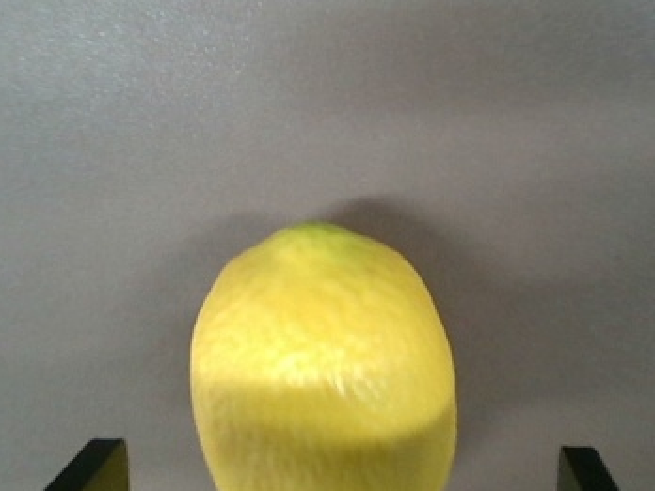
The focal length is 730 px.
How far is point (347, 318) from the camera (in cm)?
15.3
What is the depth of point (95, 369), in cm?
20.9
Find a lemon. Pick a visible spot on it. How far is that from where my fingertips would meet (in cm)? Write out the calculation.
Where the fingertips would meet: at (344, 481), depth: about 16.4 cm
Lemon: at (322, 375), depth: about 15.0 cm
Ahead = object depth - fingertip depth = 15.0 - 16.4 = -1.4 cm
Right of the fingertips: about -0.3 cm
Down from the fingertips: about -2.7 cm
Distance = sqrt(ahead^2 + right^2 + down^2) = sqrt((-1.4)^2 + (-0.3)^2 + (-2.7)^2) = 3.1 cm
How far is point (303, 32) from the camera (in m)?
0.190
